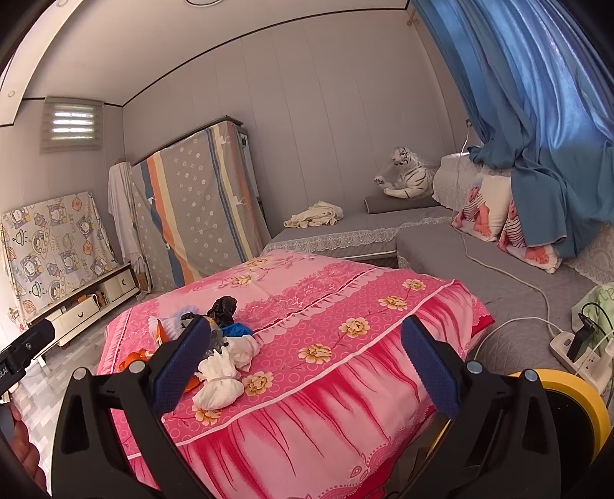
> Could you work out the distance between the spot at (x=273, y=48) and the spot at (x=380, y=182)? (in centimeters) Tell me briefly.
Around 205 cm, point to point.
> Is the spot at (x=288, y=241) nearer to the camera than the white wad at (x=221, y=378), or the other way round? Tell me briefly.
The white wad at (x=221, y=378) is closest.
